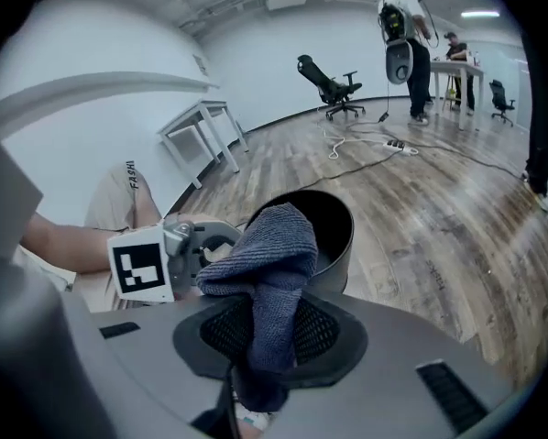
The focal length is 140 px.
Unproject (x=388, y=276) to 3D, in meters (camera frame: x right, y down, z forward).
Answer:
(0.337, 0.168, 0.327)

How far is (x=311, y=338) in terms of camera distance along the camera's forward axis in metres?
0.069

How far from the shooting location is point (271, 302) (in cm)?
8.0

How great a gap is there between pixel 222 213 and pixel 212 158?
1.523 m

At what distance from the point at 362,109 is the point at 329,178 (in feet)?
6.745

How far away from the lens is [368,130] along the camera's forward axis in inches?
41.74

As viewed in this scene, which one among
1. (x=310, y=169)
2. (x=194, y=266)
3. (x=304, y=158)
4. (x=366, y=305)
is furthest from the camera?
(x=304, y=158)

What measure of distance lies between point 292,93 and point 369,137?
2.608 metres

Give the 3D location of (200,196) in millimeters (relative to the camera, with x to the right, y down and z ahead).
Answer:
(-746, -231, 1293)

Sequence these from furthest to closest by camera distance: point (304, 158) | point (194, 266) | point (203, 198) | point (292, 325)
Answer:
point (203, 198) → point (304, 158) → point (194, 266) → point (292, 325)

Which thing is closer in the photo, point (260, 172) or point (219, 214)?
point (219, 214)

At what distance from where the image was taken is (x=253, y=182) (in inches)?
41.19

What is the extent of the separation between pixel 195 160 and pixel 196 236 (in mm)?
1876

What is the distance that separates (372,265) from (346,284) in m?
0.103

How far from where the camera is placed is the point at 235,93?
7.783 feet

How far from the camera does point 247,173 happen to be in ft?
4.003

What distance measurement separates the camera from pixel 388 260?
35.5cm

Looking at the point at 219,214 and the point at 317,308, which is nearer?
the point at 317,308

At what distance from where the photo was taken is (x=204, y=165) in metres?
1.760

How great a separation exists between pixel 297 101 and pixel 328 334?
12.336 feet

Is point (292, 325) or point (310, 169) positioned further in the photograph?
point (310, 169)

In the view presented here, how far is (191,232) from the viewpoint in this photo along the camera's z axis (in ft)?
0.542

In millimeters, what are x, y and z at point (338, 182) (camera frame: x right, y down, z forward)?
(346, -195, 690)
